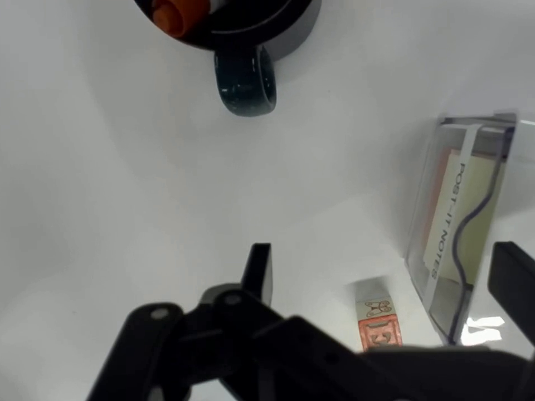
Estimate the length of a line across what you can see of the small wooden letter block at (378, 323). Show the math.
True size ~ 2.9 cm
Endpoints: (359, 327), (397, 320)
Apparent size = sqrt((397 - 359)**2 + (327 - 320)**2) = 39 px
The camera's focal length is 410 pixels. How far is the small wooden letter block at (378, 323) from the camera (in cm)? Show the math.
Distance from the camera = focal length * true size / apparent size = 410 * 2.9 / 39 = 30.5 cm
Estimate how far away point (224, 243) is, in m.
0.330
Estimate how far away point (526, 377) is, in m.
0.076
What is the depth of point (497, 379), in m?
0.087
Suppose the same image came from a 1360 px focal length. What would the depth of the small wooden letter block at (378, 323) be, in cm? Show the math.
Distance from the camera = focal length * true size / apparent size = 1360 * 2.9 / 39 = 101.1 cm
